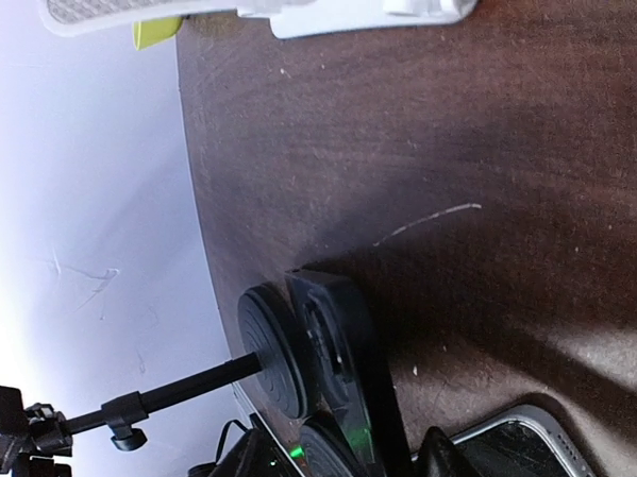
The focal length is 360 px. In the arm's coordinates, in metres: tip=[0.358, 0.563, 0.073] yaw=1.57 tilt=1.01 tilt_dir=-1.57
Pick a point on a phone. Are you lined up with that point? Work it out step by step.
Phone: at (519, 450)
Where the gripper would land if it went straight down: (373, 429)
Gap right in the image ≈ 0.032 m
Gap up in the image ≈ -0.009 m
Image right, in the arm's axes = (cos(yaw), sin(yaw)) = (cos(1.57), sin(1.57)) = (0.001, 1.000)
Image up, in the arm's axes = (-sin(yaw), cos(yaw)) = (-1.000, 0.001)
Move = gap right × image right + gap up × image up = 0.032 × (0.001, 1.000) + (-0.009) × (-1.000, 0.001) = (0.009, 0.032) m
New position = tip + move = (0.358, 0.563) + (0.009, 0.032) = (0.367, 0.595) m
Distance to move = √(0.009² + 0.032²) = 0.033 m
Lined up (within 0.02 m)? 0.033 ≥ 0.02, so no
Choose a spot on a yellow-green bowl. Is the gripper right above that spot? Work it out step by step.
Yellow-green bowl: at (151, 32)
Where the gripper would land if it went straight down: (373, 429)
Gap right in the image ≈ -0.300 m
Gap up in the image ≈ 0.173 m
Image right, in the arm's axes = (cos(yaw), sin(yaw)) = (cos(1.57), sin(1.57)) = (0.001, 1.000)
Image up, in the arm's axes = (-sin(yaw), cos(yaw)) = (-1.000, 0.001)
Move = gap right × image right + gap up × image up = -0.300 × (0.001, 1.000) + 0.173 × (-1.000, 0.001) = (-0.173, -0.300) m
New position = tip + move = (0.358, 0.563) + (-0.173, -0.300) = (0.185, 0.263) m
Distance to move = √((-0.173)² + (-0.300)²) = 0.346 m
Lined up (within 0.02 m)? 0.346 ≥ 0.02, so no
